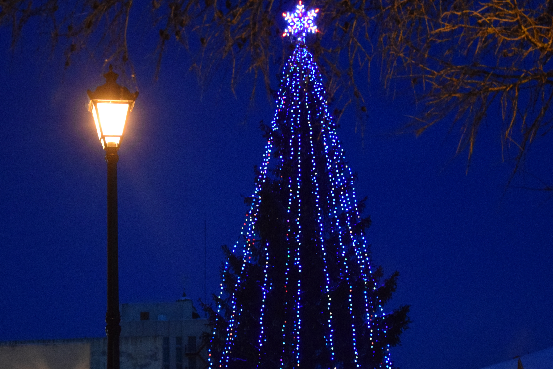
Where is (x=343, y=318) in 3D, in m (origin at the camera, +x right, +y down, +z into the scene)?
(1.47, 2.92, 17.40)

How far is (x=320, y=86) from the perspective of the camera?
17211 millimetres

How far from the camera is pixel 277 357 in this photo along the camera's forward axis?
17285 mm

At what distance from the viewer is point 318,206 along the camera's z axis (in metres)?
17.9

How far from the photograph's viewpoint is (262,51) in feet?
17.5

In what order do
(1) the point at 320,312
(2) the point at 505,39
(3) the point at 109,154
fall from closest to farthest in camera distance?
(2) the point at 505,39 → (3) the point at 109,154 → (1) the point at 320,312

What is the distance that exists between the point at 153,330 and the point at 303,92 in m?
58.3

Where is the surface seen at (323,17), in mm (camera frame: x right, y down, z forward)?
(317, -1122, 5452)

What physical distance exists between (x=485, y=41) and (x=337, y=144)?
13.3m

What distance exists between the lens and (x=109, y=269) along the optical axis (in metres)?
6.87

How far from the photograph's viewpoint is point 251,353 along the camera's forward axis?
17.4 m

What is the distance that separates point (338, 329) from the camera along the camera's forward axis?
17453mm

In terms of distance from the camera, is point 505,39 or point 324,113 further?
point 324,113

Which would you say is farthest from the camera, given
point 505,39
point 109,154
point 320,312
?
point 320,312

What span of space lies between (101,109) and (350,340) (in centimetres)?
1139

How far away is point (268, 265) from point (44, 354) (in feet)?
82.6

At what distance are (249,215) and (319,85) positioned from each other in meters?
3.38

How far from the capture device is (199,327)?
239 ft

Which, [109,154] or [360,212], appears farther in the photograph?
[360,212]

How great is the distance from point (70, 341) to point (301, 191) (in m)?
31.5

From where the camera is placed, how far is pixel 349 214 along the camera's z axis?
59.3 ft

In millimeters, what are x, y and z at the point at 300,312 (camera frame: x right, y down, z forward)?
(511, 2761, 17284)
